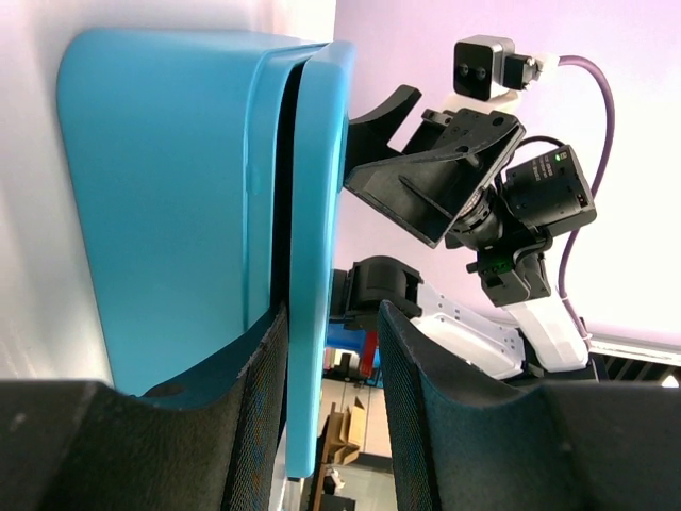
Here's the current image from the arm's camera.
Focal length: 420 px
Is my end effector aligned on the blue lid at (319,213) inside 3 cm? Yes or no?
Answer: no
Tell me the along-axis distance from the gripper's tips to the blue lid at (319,213). Answer in cm.
Answer: About 0.6 cm.
